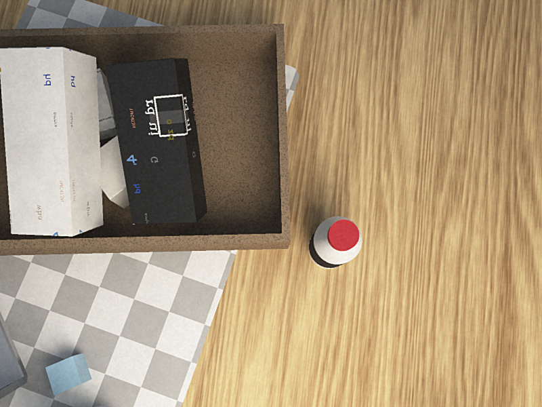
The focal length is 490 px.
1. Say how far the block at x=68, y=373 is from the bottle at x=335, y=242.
332 mm
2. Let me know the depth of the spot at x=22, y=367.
565 mm
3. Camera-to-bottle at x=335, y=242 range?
471 mm
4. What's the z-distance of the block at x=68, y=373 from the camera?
540 mm
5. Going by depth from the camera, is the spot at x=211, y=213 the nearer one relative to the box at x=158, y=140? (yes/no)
no
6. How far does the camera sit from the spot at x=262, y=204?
608 mm
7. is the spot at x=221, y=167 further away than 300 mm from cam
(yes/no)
yes
